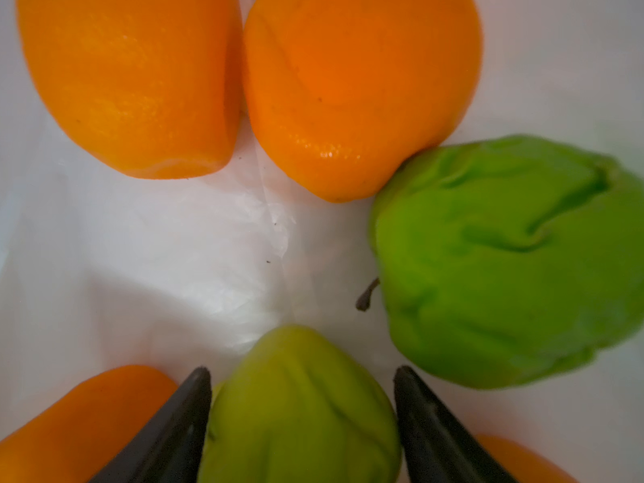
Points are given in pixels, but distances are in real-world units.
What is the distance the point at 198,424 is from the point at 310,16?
11.0cm

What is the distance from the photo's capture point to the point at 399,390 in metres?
0.090

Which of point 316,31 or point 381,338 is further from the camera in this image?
point 381,338

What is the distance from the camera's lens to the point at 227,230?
126 mm

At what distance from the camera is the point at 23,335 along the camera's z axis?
0.140 meters

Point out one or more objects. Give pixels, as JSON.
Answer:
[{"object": "brighter green fruit", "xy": [521, 259]}, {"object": "yellow-green fruit", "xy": [300, 401]}]

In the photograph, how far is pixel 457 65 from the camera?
2.97 inches

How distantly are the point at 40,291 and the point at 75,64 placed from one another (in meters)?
0.137

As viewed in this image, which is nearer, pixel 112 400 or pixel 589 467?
pixel 112 400

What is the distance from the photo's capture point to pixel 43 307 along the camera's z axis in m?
0.137

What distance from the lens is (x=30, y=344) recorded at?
0.140 m

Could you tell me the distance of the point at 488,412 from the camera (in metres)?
0.128

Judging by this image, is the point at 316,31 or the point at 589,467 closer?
the point at 316,31

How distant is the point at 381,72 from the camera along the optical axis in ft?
0.230

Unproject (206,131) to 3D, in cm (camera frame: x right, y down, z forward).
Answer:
(-3.6, -3.2, 8.0)

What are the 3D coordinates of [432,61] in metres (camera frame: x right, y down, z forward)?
(0.029, -0.045, 0.072)

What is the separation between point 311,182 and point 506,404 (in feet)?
0.408
